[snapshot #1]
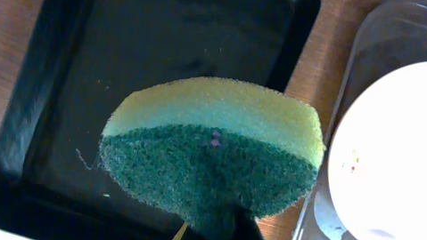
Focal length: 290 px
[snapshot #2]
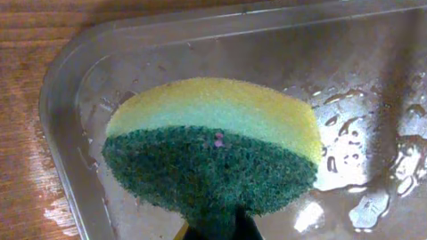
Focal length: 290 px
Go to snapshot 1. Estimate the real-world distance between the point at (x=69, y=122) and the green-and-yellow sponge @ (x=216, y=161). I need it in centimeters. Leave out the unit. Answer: 23.0
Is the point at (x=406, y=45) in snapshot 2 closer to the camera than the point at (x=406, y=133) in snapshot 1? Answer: yep
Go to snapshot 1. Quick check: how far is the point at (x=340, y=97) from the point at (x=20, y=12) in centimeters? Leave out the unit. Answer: 29.0
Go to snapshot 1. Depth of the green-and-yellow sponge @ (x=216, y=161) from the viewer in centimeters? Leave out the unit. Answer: 6.9
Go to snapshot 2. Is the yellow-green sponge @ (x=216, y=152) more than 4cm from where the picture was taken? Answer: yep
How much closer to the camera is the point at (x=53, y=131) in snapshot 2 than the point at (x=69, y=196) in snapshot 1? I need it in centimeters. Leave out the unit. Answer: 11.0
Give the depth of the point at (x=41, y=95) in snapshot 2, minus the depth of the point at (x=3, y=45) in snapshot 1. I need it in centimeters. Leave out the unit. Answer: -9.8
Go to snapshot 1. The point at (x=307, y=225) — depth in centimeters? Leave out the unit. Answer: 28.3
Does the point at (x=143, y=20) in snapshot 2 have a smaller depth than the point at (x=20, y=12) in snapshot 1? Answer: yep
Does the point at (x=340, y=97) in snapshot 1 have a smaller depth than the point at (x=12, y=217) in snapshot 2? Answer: nope
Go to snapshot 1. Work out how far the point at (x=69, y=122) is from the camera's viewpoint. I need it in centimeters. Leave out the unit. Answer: 26.0
